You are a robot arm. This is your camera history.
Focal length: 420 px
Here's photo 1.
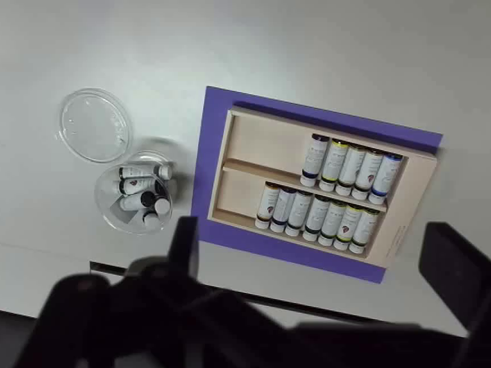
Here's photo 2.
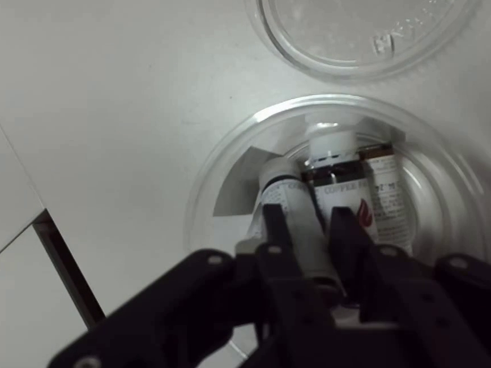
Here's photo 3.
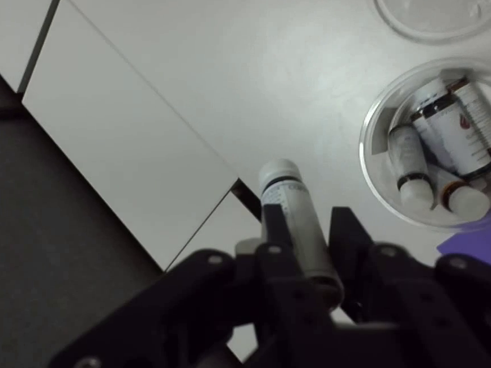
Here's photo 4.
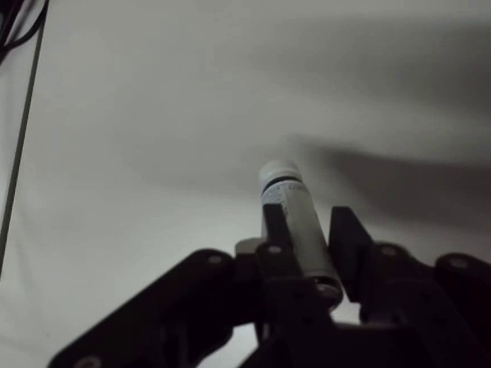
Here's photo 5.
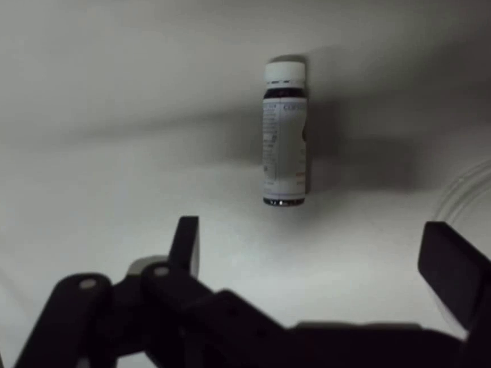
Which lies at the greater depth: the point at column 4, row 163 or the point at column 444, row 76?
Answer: point at column 4, row 163
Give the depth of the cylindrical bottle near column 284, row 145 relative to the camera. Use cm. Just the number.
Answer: 23.7
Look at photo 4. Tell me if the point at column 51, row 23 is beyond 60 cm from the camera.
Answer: nope
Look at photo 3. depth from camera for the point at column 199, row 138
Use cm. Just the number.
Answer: 47.6
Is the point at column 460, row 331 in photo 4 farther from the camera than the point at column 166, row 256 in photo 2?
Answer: nope
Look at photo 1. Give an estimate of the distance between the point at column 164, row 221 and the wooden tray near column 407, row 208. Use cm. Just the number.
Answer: 35.0
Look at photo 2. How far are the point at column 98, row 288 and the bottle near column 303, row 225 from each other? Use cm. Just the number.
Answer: 19.4
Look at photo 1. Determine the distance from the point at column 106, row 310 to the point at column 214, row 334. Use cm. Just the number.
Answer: 3.4
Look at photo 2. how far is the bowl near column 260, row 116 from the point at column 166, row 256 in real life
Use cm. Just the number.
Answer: 11.2
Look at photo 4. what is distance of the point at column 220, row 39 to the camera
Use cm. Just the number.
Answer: 32.0
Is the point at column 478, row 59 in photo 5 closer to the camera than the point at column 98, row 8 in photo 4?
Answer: yep
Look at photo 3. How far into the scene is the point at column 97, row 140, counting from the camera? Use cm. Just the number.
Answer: 55.6
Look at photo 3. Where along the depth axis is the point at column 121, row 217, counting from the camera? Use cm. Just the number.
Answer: 56.3
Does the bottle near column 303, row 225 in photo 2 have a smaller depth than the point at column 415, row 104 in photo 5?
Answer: yep
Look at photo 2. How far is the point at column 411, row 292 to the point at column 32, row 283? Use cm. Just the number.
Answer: 30.9
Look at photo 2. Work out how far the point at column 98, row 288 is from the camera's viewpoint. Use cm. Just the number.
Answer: 29.8
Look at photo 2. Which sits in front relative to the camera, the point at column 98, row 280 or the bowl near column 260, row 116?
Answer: bowl near column 260, row 116
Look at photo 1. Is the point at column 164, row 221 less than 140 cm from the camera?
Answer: yep
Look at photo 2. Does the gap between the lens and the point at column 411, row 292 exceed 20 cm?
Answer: nope
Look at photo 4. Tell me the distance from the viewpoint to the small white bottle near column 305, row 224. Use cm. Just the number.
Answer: 16.7
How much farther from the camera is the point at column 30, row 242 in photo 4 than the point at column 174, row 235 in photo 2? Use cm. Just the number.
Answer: 8.2
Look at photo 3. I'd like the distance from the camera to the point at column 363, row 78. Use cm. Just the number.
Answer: 37.8
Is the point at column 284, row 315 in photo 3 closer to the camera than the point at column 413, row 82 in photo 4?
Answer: yep
